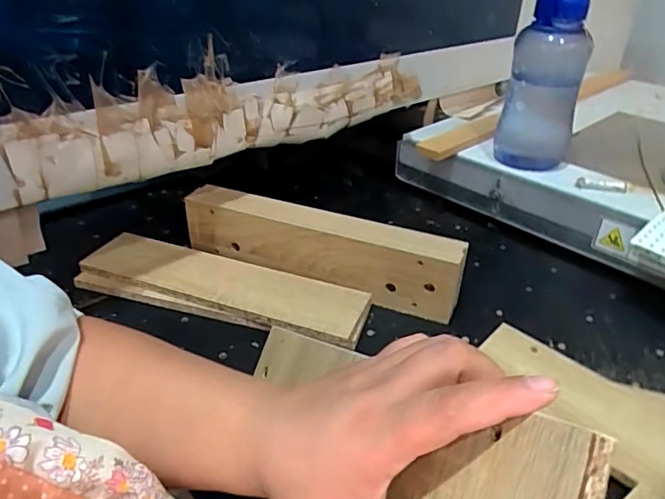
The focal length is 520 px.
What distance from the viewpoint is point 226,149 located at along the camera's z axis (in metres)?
0.669

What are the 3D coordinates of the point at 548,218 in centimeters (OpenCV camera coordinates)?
(31.4, -4.6, 75.4)

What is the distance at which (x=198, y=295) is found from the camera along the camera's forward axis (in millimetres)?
640

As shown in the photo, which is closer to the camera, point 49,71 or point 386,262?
point 49,71

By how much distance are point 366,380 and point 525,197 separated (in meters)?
0.604

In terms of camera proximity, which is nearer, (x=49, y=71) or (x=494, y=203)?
(x=49, y=71)

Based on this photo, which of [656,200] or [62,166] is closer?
[62,166]

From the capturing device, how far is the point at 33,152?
512 millimetres

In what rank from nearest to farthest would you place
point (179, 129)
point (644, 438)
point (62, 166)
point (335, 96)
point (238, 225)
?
point (644, 438) → point (62, 166) → point (179, 129) → point (238, 225) → point (335, 96)

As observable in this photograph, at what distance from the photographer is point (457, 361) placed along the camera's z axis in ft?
0.745

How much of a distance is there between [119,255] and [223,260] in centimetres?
14.3

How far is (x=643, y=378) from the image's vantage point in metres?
0.562

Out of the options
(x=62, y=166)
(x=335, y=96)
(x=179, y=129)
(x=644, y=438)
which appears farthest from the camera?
(x=335, y=96)

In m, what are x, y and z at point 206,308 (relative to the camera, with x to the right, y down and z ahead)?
(-0.154, 0.071, 0.629)

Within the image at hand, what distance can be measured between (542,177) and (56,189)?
64.4 centimetres

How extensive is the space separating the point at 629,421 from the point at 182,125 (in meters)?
0.554

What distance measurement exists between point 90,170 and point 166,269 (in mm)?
172

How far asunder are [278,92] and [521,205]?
394 mm

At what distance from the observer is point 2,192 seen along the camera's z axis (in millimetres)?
519

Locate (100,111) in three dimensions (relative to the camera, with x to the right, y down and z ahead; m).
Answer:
(-0.239, -0.143, 0.535)

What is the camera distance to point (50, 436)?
234 millimetres

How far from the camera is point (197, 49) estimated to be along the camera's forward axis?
58.6cm

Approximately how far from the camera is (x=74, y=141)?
0.530 m
